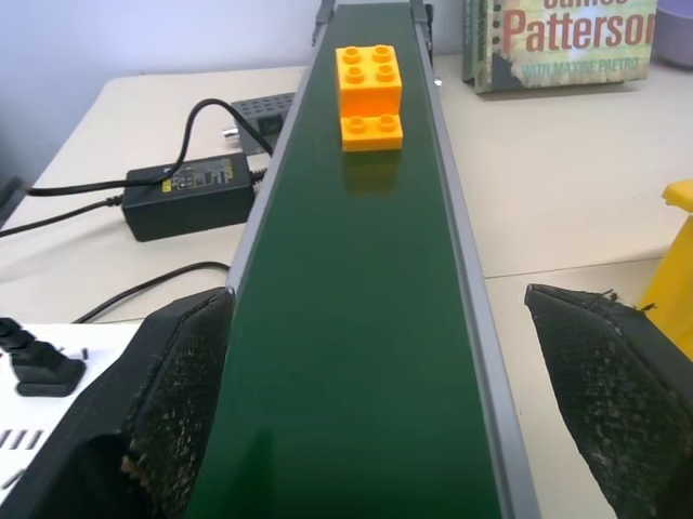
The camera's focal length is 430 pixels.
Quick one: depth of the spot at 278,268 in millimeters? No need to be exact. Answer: 167 millimetres
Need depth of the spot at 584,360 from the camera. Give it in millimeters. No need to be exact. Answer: 78 millimetres
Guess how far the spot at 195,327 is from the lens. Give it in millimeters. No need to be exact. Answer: 77 millimetres
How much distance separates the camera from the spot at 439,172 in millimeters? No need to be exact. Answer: 219 millimetres
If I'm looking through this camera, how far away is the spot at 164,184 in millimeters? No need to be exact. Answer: 310 millimetres
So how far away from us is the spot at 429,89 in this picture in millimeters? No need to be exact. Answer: 293 millimetres
